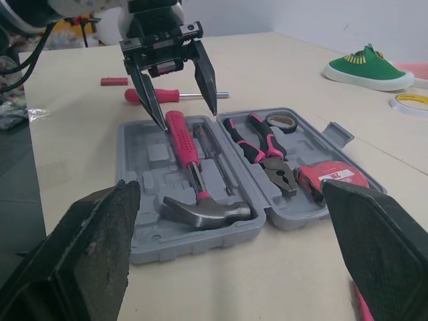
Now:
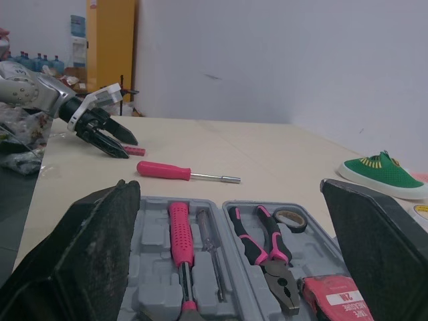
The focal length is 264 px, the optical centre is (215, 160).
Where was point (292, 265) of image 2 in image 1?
[287, 160]
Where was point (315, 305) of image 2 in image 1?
[309, 187]
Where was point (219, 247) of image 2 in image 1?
[220, 154]
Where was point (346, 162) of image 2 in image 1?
[330, 63]
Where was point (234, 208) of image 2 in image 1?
[228, 119]
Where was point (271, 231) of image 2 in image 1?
[265, 134]
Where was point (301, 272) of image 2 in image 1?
[295, 163]
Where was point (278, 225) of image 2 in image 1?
[271, 128]
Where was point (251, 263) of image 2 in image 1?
[251, 162]
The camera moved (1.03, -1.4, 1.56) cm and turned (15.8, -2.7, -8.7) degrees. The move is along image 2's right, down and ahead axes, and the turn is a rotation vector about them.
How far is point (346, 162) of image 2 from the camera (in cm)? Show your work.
Match in image 1: (330, 63)
Lens distortion: small
Without the rotation = (330, 63) rotated by (-15.8, 2.7, 8.7) degrees = (346, 157)
Disparity in y = 157 − 162 = -5 px, too small to triangulate
Depth ≈ 58.9 cm
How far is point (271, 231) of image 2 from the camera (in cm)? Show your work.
Match in image 1: (265, 134)
Lens distortion: small
Without the rotation = (265, 134) rotated by (-15.8, 2.7, 8.7) degrees = (277, 216)
Disparity in y = 216 − 231 = -15 px
Pixels from centre = 216 − 160 = 56 px
Depth = (focal length × move down − pixels from centre × move ahead) ÷ disparity = (264 × (-1.4) − 56 × 1.56) ÷ (-15) = (-369.6 − 87.36) ÷ (-15) = -456.96 ÷ (-15) = 30.5 cm
